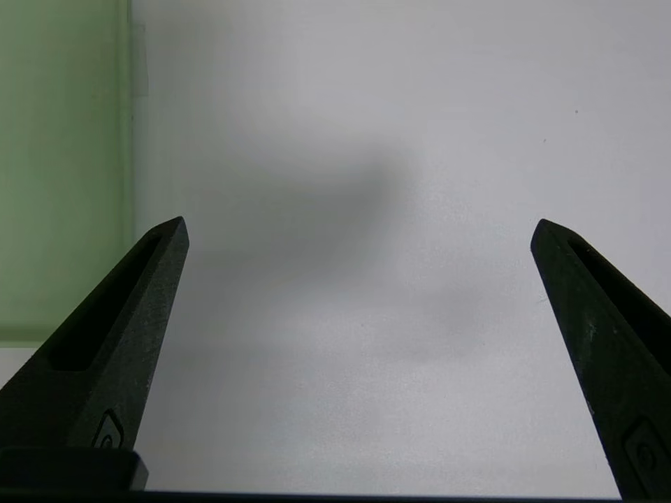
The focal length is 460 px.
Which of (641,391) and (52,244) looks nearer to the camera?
(641,391)

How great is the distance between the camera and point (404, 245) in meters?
0.214

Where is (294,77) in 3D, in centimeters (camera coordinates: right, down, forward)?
(-1.9, -7.9, 20.5)

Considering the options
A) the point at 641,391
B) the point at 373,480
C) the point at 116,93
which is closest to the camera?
the point at 641,391

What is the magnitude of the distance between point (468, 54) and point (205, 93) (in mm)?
122

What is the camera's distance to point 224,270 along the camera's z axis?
8.17 inches

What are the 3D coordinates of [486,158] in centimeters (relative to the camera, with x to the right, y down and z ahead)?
(7.1, -4.3, 21.5)

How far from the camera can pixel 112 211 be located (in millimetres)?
201

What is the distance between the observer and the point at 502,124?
215 mm

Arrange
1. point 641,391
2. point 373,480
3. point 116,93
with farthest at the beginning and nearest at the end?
1. point 373,480
2. point 116,93
3. point 641,391

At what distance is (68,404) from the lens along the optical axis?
6.2 cm

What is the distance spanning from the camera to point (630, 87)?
0.720 feet

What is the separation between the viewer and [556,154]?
21.8 cm

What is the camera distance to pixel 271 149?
0.206 meters

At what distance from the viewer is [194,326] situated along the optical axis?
208 mm

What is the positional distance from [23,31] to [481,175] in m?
0.215

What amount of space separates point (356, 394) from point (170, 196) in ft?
0.415

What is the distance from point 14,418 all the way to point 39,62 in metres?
0.191

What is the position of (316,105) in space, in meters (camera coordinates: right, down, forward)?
(-0.009, -0.067, 0.207)

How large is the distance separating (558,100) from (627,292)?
0.159 m

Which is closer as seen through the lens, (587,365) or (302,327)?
(587,365)

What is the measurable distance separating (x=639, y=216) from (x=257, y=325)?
191mm
